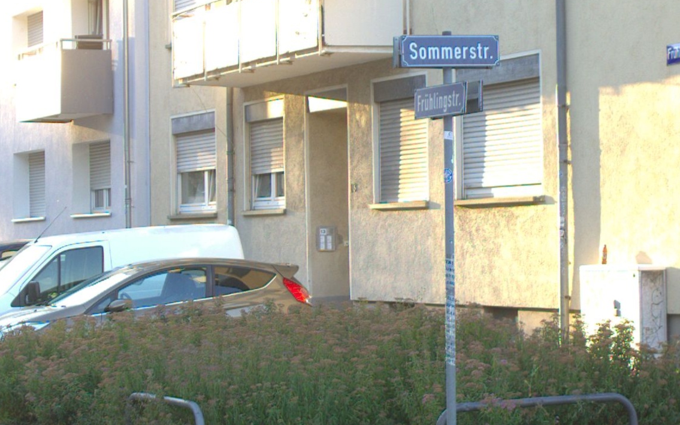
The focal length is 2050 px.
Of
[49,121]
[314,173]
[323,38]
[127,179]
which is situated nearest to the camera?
[323,38]

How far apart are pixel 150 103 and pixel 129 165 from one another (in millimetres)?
1516

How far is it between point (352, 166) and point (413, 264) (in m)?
3.11

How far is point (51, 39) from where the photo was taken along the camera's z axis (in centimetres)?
4140

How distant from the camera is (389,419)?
15430 millimetres

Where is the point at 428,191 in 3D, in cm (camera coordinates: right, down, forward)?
(112, -26, 2597)

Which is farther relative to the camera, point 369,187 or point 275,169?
point 275,169

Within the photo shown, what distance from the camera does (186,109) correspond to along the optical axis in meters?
33.7

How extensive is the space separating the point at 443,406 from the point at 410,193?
11.8 m

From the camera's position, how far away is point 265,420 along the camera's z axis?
48.6 feet

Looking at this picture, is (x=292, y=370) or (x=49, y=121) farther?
(x=49, y=121)

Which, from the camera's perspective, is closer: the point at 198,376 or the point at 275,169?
the point at 198,376

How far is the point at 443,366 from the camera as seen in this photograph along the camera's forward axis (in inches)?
593

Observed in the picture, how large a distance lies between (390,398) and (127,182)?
22.1 m

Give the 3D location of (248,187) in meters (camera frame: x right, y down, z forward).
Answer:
(-1.38, -0.38, 31.07)

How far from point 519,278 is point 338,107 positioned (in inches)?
226

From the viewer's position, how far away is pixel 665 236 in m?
20.9

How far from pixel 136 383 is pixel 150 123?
18906mm

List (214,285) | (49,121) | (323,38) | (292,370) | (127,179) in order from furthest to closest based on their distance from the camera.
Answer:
(49,121) > (127,179) > (323,38) > (214,285) > (292,370)

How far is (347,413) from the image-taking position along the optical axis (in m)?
15.1

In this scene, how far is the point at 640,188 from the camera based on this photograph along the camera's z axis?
2137cm

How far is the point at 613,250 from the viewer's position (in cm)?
2179

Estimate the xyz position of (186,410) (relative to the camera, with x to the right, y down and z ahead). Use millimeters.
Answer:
(-1138, 1452, 15122)
